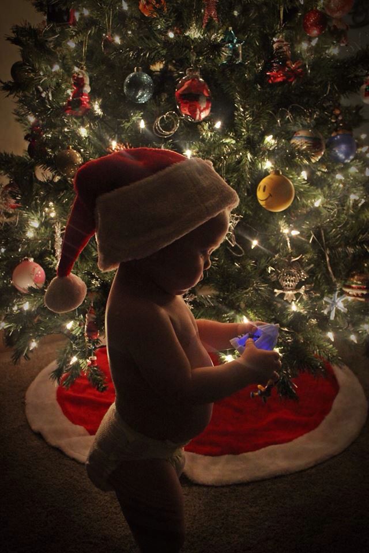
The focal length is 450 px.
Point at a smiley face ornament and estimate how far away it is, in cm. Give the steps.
Position in the image: (275, 192)
Edge pixels: (274, 211), (276, 170)
Size in pixels = √((276 - 274)² + (211 - 170)²) = 41 px
Real size ≈ 7.6 cm
Distance from the camera = focal length × real size / size in pixels = 450 × 7.6 / 41 = 83.4 cm
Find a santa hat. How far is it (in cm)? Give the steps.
Position in the image: (133, 212)
Edge pixels: (45, 295), (209, 162)
Size in pixels = √((209 - 45)² + (295 - 162)²) = 211 px
Real size ≈ 26.2 cm
Distance from the camera = focal length × real size / size in pixels = 450 × 26.2 / 211 = 55.9 cm
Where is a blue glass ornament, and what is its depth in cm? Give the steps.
Position in the image: (138, 86)
Edge pixels: (136, 67), (140, 103)
Size in pixels = √((140 - 136)² + (103 - 67)²) = 36 px
Real size ≈ 7.2 cm
Distance from the camera = focal length × real size / size in pixels = 450 × 7.2 / 36 = 90.0 cm
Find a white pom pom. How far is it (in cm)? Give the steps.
Position in the image: (65, 294)
Edge pixels: (46, 306), (83, 282)
Size in pixels = √((83 - 46)² + (306 - 282)²) = 44 px
Real size ≈ 6.2 cm
Distance from the camera = focal length × real size / size in pixels = 450 × 6.2 / 44 = 63.4 cm
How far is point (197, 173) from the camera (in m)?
0.564
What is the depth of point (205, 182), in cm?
56.3
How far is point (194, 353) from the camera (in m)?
0.611
